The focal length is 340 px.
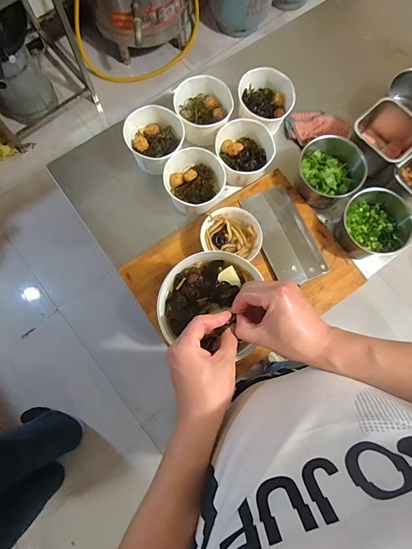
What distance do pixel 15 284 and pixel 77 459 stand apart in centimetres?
78.1

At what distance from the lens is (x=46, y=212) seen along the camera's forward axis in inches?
61.77

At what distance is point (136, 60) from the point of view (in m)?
1.740

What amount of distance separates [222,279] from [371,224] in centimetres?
36.8

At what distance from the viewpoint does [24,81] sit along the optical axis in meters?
1.428

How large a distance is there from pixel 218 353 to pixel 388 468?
0.211 meters

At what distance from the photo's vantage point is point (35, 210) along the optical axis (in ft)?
5.318

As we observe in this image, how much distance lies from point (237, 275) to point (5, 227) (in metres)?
1.399

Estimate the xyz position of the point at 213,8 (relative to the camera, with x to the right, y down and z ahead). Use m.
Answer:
(0.038, -1.319, 1.679)

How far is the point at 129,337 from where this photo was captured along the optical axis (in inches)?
56.73

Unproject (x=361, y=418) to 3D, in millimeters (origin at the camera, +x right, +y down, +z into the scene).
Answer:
(137, 127, 298)

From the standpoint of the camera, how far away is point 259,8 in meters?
1.647

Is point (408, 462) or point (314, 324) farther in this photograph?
point (314, 324)

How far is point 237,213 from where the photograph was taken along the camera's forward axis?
658mm

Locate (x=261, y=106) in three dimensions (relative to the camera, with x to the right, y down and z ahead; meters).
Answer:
(0.118, -0.356, 0.717)

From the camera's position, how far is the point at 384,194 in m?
0.688

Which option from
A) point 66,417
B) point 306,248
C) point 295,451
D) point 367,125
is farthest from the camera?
point 66,417

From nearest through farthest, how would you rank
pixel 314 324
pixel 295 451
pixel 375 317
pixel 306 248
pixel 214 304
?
pixel 295 451
pixel 314 324
pixel 214 304
pixel 306 248
pixel 375 317

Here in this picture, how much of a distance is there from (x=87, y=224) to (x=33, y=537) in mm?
1297

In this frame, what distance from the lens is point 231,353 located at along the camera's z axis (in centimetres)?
42.3

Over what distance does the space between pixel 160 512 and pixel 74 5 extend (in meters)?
1.789

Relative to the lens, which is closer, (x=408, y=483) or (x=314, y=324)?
(x=408, y=483)

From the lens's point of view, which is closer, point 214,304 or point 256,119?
point 214,304
